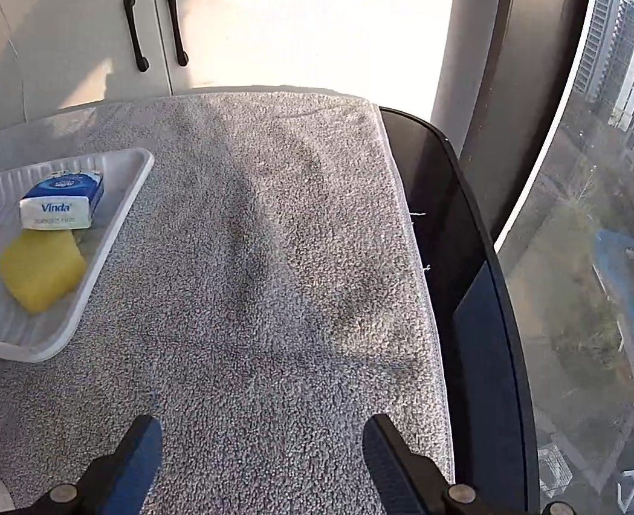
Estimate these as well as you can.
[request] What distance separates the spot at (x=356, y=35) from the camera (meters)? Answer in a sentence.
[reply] The spot at (x=356, y=35) is at a depth of 0.451 m.
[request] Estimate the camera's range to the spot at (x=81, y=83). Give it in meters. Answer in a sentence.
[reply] The depth of the spot at (x=81, y=83) is 0.465 m.
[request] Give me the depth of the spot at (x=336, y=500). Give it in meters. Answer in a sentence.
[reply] The distance between the lens and the spot at (x=336, y=500) is 0.145 m.
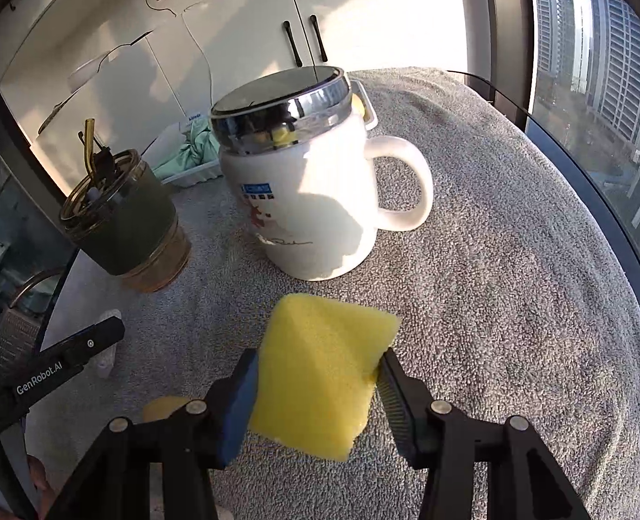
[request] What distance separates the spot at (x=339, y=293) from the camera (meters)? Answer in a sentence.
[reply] The spot at (x=339, y=293) is at a depth of 0.179 m.
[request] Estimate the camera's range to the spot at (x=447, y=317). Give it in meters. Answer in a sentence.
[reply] The depth of the spot at (x=447, y=317) is 0.152 m.
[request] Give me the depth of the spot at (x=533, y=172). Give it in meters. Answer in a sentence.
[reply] The distance between the lens and the spot at (x=533, y=172) is 0.212 m.
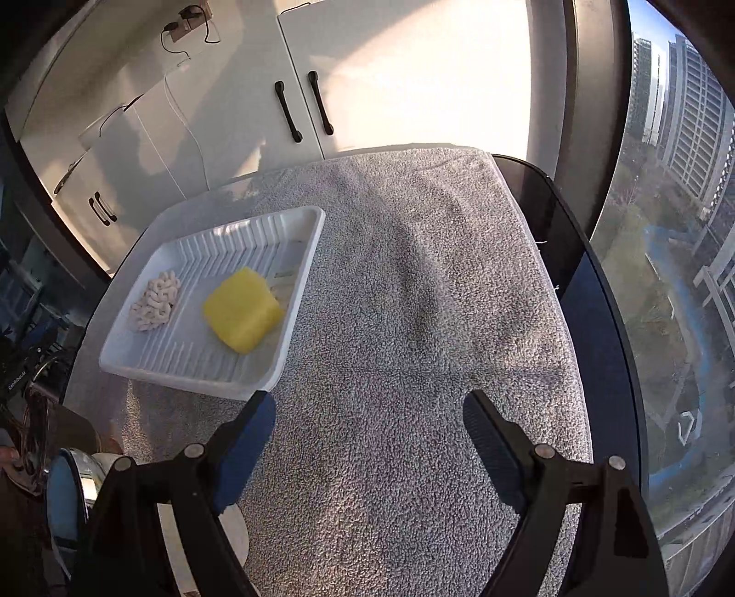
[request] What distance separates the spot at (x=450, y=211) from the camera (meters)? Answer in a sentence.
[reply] The spot at (x=450, y=211) is at a depth of 0.268 m.
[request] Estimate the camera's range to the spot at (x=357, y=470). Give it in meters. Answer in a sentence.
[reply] The depth of the spot at (x=357, y=470) is 0.155 m.
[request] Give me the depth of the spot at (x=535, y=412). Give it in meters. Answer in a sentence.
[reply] The distance between the lens and the spot at (x=535, y=412) is 0.150 m.
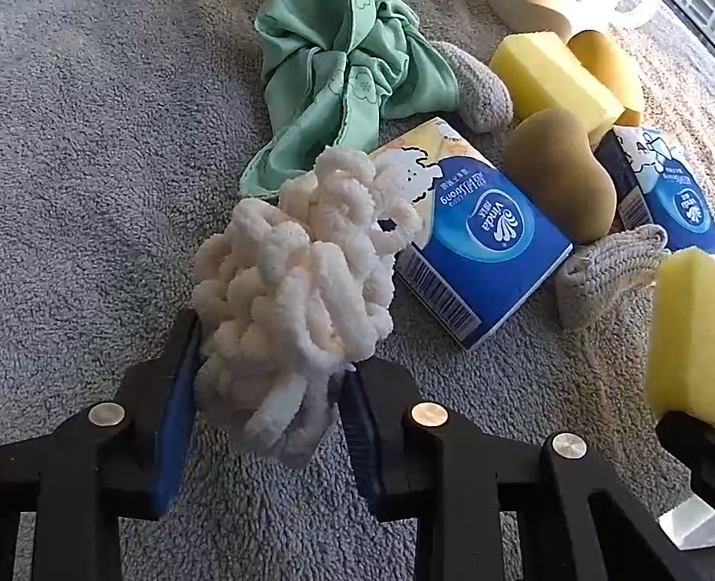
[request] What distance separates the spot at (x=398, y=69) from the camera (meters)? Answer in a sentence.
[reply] The spot at (x=398, y=69) is at a depth of 0.181 m.
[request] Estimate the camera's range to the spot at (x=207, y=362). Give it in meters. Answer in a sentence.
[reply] The depth of the spot at (x=207, y=362) is 0.104 m.
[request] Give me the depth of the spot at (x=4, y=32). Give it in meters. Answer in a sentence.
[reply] The distance between the lens and the spot at (x=4, y=32) is 0.189 m.
